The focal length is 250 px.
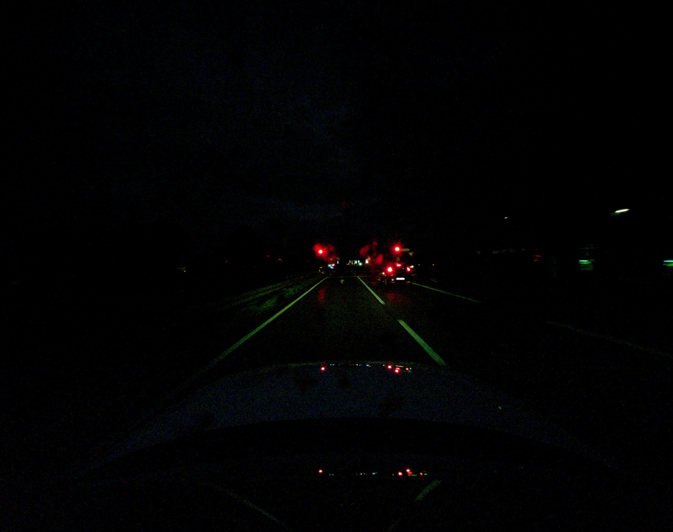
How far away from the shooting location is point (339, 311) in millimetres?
8093

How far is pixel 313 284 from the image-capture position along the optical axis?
1834 centimetres

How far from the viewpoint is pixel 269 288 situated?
10.4 meters

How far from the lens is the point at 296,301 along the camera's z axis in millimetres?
10526

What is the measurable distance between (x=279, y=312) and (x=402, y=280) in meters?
9.25

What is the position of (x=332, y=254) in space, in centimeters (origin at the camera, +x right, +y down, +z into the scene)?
(-199, -227, 6010)

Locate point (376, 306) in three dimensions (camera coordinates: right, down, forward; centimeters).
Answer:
(125, 145, 882)

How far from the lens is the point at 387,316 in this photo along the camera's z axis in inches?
282

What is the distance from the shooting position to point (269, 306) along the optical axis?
8.37 m

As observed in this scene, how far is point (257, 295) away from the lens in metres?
8.73

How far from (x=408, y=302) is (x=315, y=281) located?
1243cm

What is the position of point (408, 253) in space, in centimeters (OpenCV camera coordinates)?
(934, -146, 3484)

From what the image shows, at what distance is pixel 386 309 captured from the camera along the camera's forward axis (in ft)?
26.9

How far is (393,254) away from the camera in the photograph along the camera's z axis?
34.8 m
